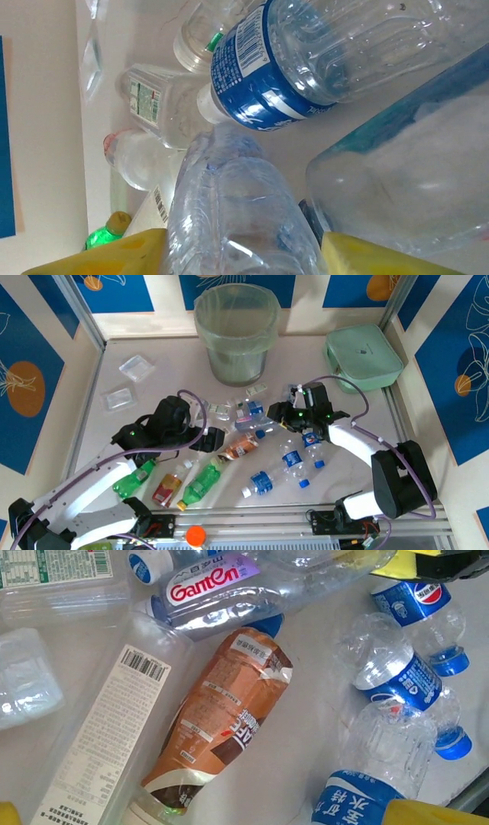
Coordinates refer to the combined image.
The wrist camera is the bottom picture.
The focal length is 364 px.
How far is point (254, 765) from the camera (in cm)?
29.8
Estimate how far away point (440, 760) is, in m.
0.36
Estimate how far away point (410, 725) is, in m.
0.29
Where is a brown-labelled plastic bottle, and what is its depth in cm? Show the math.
Location: (217, 717)
Endpoints: (179, 709), (243, 751)
Apparent size = sqrt((243 - 179)**2 + (751 - 709)**2) = 77 px
Actual size ~ 5.2 cm
Distance from the camera = focal length * actual size / apparent size = 364 * 5.2 / 77 = 24.6 cm
